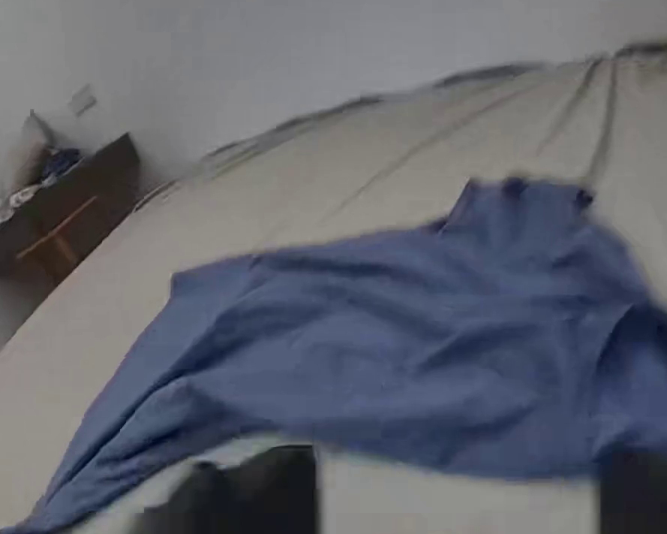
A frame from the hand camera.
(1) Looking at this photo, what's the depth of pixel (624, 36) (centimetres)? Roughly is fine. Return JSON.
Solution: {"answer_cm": 96}
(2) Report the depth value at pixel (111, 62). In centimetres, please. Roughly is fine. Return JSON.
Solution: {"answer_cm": 157}
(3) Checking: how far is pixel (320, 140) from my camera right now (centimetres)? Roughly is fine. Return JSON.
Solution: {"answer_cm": 110}
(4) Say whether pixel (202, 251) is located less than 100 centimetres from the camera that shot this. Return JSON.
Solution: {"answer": true}
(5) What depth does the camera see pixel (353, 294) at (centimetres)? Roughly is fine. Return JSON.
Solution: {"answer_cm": 45}
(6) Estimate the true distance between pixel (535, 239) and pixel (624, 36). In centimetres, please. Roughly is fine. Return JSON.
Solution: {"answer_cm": 112}
